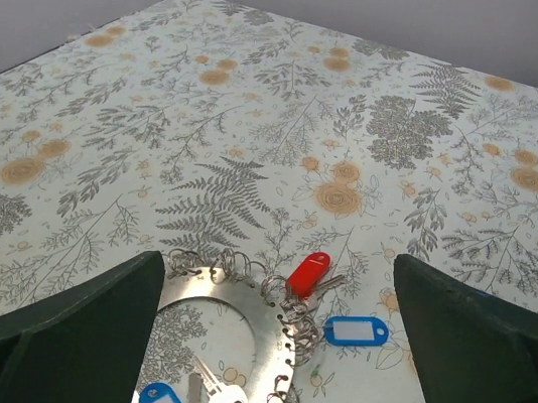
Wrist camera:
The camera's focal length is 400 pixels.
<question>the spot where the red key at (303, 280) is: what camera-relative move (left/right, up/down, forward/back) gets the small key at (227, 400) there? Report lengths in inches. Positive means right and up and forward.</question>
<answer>[2.1, 2.7, 2.3]</answer>
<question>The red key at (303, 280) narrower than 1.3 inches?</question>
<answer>yes</answer>
